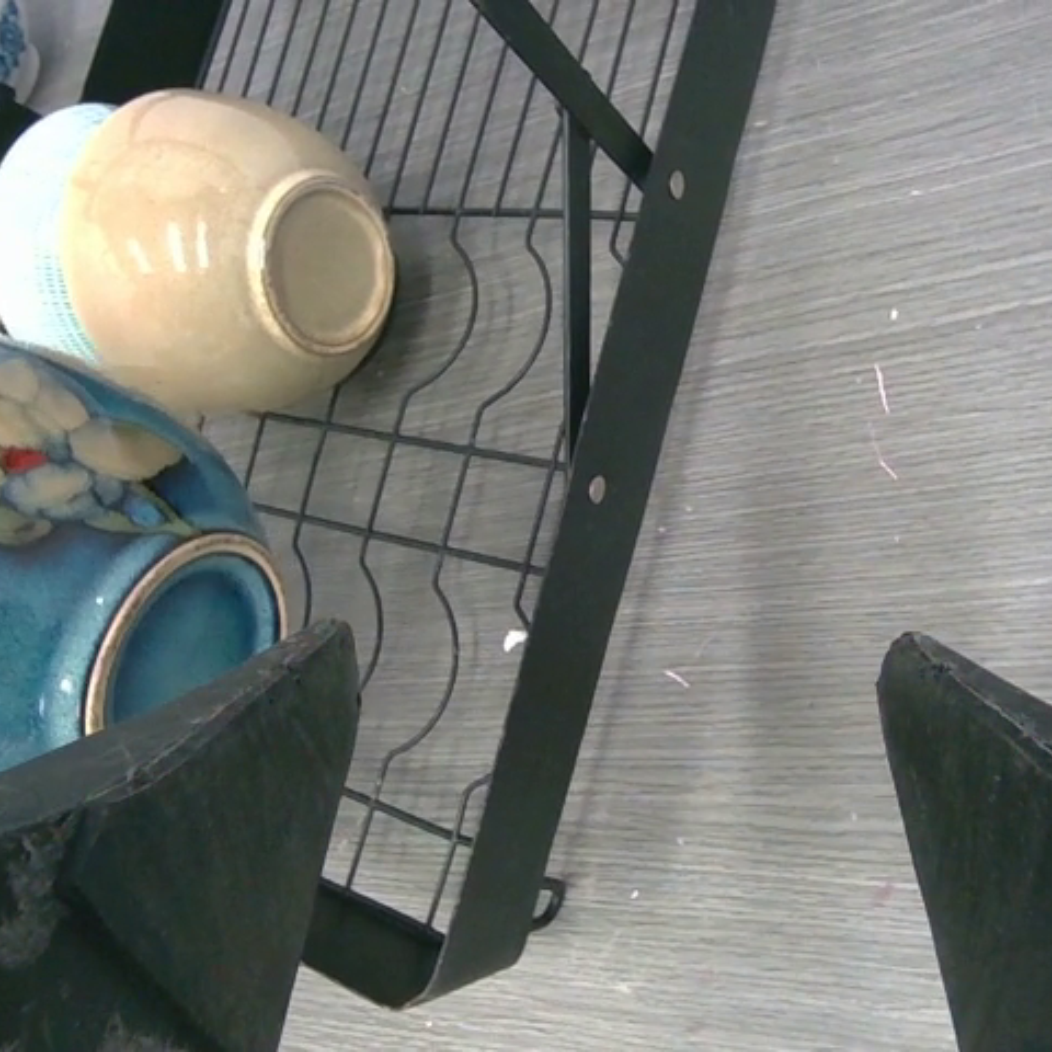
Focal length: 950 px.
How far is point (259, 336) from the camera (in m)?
0.305
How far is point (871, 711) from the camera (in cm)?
28.3
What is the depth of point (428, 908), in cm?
33.5
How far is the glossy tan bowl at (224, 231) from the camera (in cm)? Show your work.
Actual size ~ 10.4 cm
Opposite edges: (60, 252), (391, 252)
Apparent size = 391 - 60 = 331 px
Depth = focal length * actual size / apparent size = 950 * 10.4 / 331 = 29.8 cm
